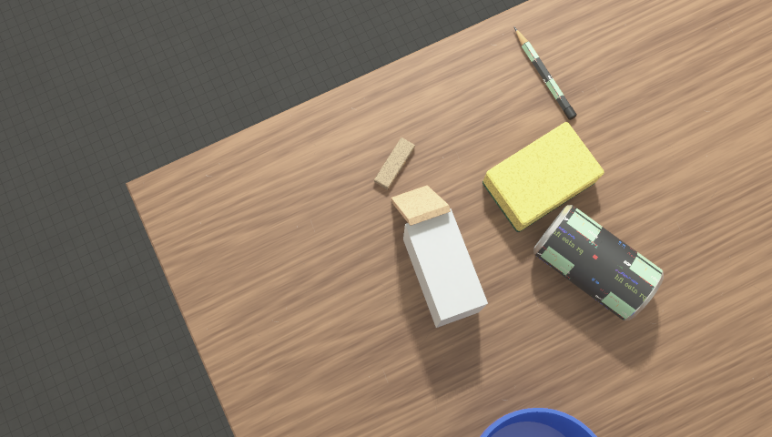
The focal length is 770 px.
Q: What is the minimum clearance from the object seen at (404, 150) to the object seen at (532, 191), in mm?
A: 86
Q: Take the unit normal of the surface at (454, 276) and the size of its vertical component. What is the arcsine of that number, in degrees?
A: 90
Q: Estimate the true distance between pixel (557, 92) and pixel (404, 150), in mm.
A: 189
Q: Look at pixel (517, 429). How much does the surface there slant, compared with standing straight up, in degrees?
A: 90
